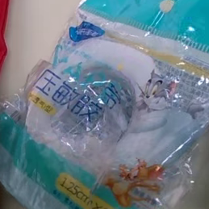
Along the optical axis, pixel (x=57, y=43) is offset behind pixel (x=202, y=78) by 0.028 m.
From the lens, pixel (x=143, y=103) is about 0.096 m away.
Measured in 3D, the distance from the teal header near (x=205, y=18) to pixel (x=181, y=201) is 0.056 m.
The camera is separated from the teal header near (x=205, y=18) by 0.101 m.
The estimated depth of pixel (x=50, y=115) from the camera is 0.103 m.
